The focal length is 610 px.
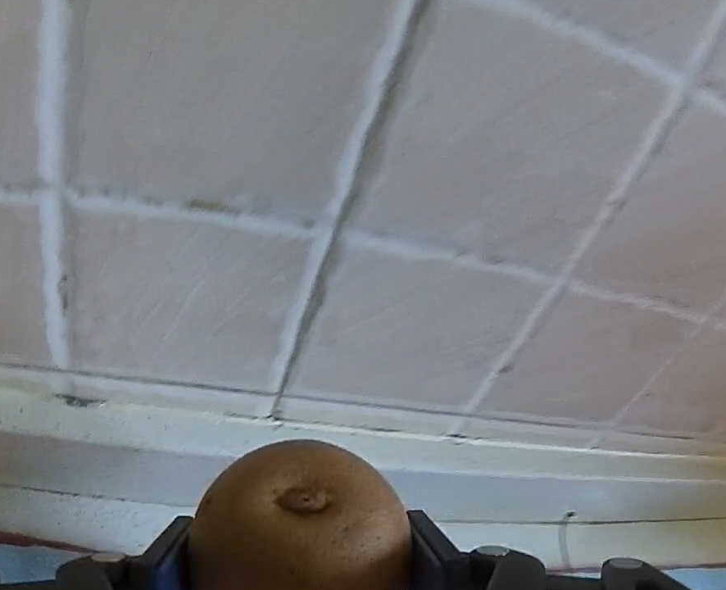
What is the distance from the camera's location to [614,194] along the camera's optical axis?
167 millimetres

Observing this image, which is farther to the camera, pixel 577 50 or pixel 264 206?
pixel 264 206

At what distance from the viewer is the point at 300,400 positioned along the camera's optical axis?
0.217m

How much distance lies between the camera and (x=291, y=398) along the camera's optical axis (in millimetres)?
215

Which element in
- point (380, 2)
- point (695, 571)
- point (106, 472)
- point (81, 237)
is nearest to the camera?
point (380, 2)

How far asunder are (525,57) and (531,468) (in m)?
0.175

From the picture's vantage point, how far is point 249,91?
5.31 inches

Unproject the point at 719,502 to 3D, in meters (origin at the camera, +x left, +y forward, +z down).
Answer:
(-0.218, 0.308, 0.115)

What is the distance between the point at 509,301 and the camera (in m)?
0.193

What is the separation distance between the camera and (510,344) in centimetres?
20.9

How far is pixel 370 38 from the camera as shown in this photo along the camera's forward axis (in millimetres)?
130

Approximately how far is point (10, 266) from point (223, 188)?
6.8 cm

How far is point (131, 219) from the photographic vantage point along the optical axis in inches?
6.06

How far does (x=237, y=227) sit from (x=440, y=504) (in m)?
0.155

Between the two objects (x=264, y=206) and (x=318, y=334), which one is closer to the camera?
(x=264, y=206)

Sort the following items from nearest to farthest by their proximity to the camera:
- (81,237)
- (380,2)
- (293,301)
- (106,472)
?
(380,2) → (81,237) → (293,301) → (106,472)

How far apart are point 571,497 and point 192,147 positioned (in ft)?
0.748

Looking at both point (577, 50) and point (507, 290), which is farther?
point (507, 290)

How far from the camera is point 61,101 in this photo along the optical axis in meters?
0.127

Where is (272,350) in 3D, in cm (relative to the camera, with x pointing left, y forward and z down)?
(2.9, 19.7, 1.8)

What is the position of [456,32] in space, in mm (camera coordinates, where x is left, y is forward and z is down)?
(-22, 130, -60)

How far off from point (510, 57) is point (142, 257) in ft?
0.361

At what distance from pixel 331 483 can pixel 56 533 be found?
14.0 centimetres
